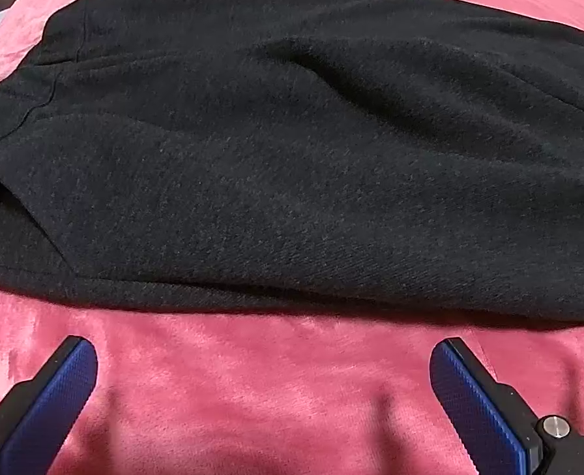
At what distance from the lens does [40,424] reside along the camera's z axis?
0.228 ft

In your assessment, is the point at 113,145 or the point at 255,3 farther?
the point at 255,3

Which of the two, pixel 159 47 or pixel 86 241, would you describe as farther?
pixel 159 47

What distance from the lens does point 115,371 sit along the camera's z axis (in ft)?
0.52

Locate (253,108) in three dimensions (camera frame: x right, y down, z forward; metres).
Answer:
(-0.022, -0.076, 0.226)

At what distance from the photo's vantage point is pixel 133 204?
0.605 feet

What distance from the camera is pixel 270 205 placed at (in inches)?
7.22

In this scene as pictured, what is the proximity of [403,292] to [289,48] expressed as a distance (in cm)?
16.3

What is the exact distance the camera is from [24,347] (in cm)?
15.8

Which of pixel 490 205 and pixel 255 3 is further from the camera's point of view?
pixel 255 3

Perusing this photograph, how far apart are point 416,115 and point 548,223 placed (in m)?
0.10

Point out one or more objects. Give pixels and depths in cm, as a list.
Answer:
- red bed [266,418]: 15.6 cm

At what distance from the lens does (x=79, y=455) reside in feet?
0.45

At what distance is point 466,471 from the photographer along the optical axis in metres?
0.14

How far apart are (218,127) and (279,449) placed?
0.17 m

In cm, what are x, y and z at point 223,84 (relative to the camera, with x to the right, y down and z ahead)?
(-4.2, -9.4, 23.2)

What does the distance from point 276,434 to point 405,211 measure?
117 millimetres

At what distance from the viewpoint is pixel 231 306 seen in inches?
6.96
